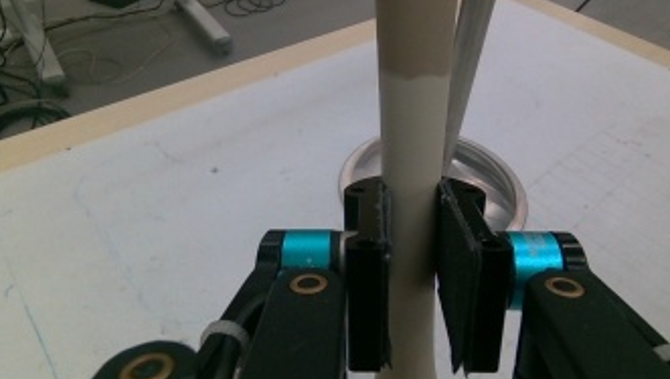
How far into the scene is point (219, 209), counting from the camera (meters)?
That's 0.330 m.
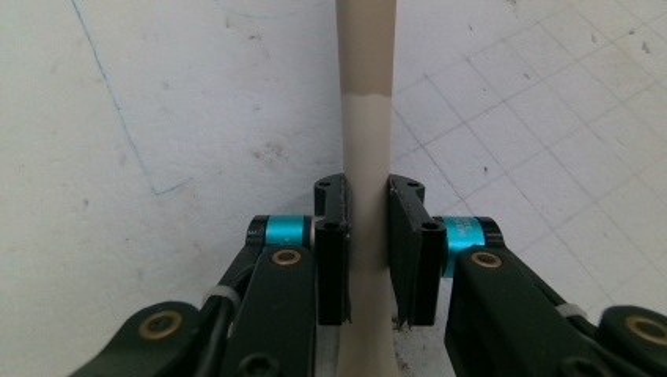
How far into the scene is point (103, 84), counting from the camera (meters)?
That's 0.133 m.
